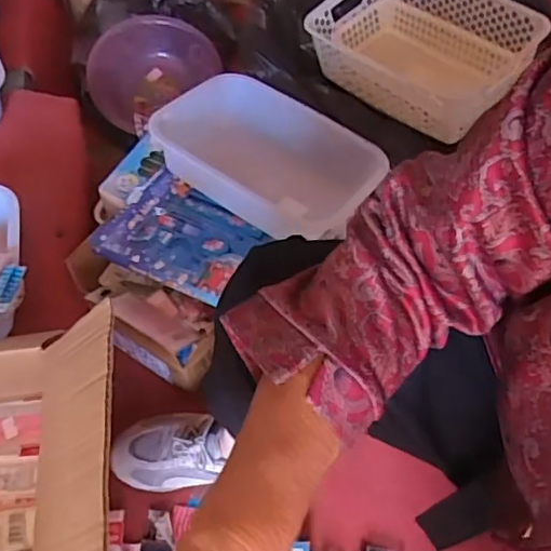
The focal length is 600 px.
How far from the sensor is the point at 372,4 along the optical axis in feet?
3.17

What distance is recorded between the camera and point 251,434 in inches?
10.93

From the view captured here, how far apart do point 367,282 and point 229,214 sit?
0.52m

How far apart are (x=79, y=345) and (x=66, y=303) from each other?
38.7cm

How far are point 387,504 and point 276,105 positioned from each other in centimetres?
55.2

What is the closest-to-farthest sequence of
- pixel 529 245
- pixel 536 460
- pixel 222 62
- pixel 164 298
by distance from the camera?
pixel 529 245, pixel 536 460, pixel 164 298, pixel 222 62

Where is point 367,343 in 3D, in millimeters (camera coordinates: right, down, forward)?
(46, 34, 304)

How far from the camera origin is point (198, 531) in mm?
255

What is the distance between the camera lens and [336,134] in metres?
0.85

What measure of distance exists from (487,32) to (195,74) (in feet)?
1.79

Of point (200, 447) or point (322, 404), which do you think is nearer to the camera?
point (322, 404)

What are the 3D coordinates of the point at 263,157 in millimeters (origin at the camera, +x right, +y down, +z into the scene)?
(-18, -165, 839)

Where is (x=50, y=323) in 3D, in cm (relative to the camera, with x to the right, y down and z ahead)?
(-32.1, 6.8, 83.6)

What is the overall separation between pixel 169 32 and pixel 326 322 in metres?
0.98

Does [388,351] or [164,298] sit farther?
[164,298]

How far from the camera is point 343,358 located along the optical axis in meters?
0.29

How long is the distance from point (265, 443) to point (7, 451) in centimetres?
42.3

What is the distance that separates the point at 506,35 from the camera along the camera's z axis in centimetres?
85.9

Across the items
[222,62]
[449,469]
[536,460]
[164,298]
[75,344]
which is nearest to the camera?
[536,460]

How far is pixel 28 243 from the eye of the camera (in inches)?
32.99

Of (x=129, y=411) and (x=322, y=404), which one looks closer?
(x=322, y=404)

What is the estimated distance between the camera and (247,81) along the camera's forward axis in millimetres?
866

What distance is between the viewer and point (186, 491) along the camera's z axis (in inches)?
29.67
